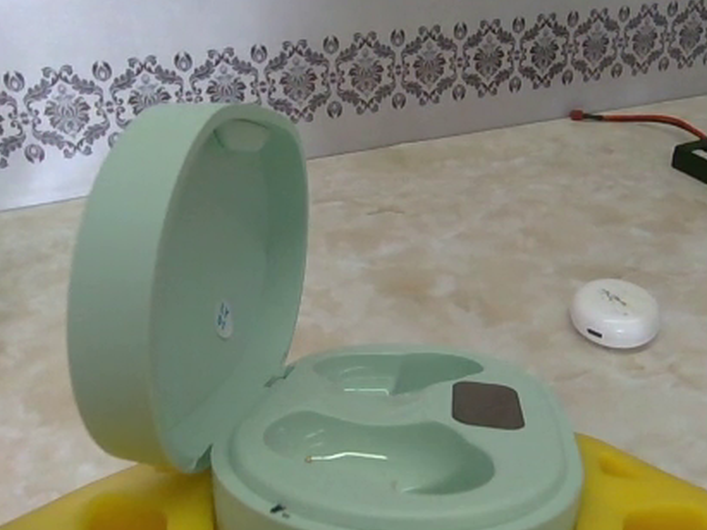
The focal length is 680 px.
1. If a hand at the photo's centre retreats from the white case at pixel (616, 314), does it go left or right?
Left.
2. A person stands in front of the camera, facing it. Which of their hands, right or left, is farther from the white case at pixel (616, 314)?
Right.
